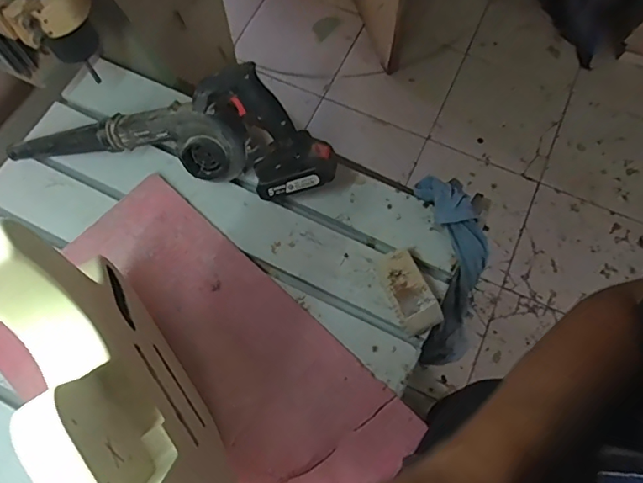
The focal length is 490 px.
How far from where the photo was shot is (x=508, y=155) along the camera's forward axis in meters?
1.641

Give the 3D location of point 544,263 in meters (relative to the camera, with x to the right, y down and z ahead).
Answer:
(0.688, 0.069, 1.509)

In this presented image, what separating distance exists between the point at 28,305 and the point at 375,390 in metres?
0.449

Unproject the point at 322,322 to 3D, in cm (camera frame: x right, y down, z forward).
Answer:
(0.2, 11.3, 67.8)

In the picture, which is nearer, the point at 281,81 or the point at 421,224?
the point at 421,224

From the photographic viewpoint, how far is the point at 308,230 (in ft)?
2.376

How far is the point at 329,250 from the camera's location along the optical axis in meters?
0.716

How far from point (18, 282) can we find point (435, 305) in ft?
1.629

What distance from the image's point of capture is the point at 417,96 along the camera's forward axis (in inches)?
67.69

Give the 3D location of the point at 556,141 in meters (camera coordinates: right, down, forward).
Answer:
(0.779, -0.330, 1.629)

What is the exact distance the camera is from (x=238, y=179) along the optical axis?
71.8cm

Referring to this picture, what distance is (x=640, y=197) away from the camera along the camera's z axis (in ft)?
5.187

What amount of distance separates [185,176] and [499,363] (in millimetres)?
1104

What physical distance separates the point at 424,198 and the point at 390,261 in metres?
0.130

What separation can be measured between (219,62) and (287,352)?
1.180 metres

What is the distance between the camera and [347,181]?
0.748 meters

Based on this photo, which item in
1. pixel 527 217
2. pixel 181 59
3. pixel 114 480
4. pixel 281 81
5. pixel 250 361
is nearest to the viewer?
pixel 114 480

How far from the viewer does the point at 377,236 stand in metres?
0.730

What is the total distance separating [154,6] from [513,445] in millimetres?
1272

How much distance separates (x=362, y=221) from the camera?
73.2 cm

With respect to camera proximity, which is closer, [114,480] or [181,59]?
[114,480]

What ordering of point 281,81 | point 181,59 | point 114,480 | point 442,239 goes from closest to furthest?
point 114,480
point 442,239
point 181,59
point 281,81

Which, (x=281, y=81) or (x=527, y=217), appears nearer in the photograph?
(x=527, y=217)
